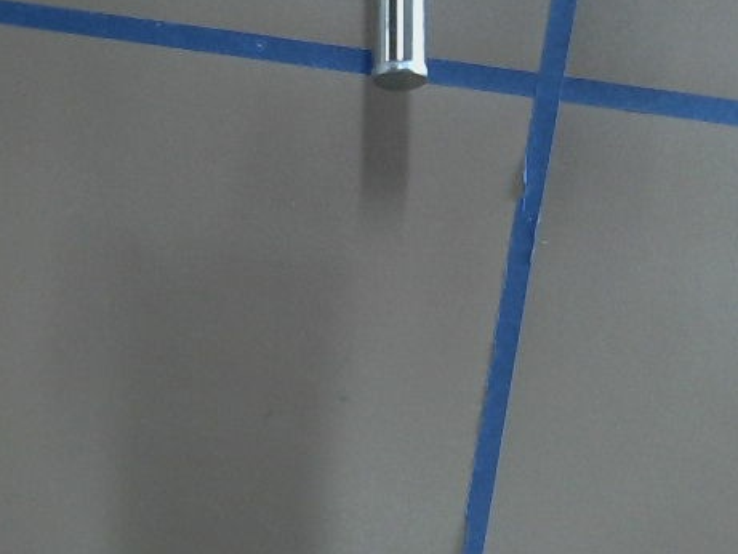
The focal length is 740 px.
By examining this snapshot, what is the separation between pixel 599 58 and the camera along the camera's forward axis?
0.988ft

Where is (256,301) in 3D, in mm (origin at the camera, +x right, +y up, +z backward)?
(-47, -10, -308)

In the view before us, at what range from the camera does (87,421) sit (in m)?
0.311

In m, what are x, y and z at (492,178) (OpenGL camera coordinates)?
(0.050, 0.040, -0.304)

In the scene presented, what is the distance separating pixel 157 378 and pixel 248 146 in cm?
10.5

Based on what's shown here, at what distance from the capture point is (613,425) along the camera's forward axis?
305mm

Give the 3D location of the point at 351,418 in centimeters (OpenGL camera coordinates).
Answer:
(-0.7, -5.9, -30.8)

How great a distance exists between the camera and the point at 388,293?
30.6 cm

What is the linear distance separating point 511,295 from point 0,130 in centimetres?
22.4

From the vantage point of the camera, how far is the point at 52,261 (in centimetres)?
31.0

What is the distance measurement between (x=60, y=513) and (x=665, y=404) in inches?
10.20

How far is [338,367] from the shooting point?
0.307 m

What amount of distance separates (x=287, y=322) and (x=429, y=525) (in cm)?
10.4

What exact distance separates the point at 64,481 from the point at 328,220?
0.160 meters

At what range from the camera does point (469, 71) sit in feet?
0.994

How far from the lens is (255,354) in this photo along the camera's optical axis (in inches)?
12.14

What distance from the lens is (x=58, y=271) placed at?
12.21 inches

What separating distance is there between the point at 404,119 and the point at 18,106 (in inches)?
6.36
